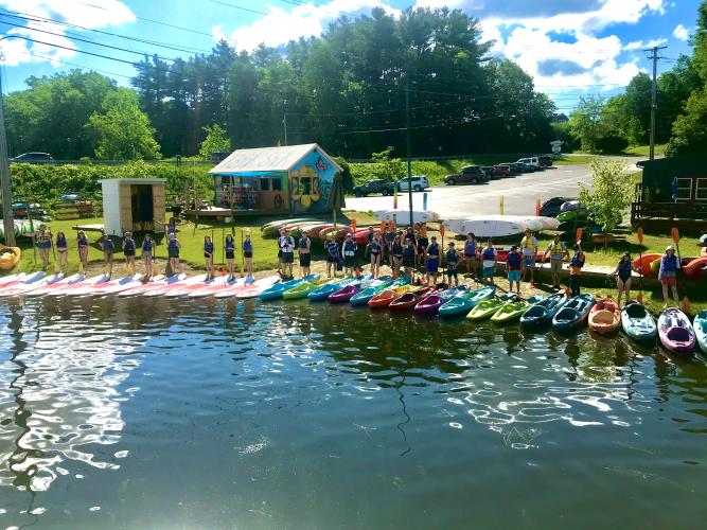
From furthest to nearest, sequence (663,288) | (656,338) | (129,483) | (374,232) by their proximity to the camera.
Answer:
(374,232) > (663,288) > (656,338) > (129,483)

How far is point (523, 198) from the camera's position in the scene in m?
43.1

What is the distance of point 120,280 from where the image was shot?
22531 millimetres

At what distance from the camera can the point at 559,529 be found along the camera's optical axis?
7.09 metres

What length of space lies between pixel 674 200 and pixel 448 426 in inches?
1016

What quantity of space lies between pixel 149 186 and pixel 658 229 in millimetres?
25575

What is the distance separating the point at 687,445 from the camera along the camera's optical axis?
917 cm

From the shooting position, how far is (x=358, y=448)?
9172mm

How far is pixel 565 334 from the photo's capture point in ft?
50.0

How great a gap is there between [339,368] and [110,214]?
832 inches

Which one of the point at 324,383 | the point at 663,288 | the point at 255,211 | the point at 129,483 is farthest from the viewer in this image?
the point at 255,211

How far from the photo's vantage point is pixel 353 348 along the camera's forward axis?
14523 millimetres

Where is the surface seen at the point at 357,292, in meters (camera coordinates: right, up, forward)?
(0.14, -0.92, 19.69)

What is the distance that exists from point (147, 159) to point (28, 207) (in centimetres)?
4521

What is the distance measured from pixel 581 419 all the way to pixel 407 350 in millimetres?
4995

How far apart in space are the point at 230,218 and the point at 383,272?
1549 centimetres

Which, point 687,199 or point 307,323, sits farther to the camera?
point 687,199

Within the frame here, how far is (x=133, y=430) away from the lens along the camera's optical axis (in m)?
9.91

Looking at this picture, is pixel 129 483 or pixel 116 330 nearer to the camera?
pixel 129 483

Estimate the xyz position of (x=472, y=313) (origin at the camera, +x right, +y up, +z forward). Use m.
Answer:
(3.43, -1.39, 16.78)

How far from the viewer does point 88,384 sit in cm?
1202

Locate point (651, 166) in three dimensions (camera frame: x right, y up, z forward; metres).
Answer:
(15.96, 5.25, 31.16)

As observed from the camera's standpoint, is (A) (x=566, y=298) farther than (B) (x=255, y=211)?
No
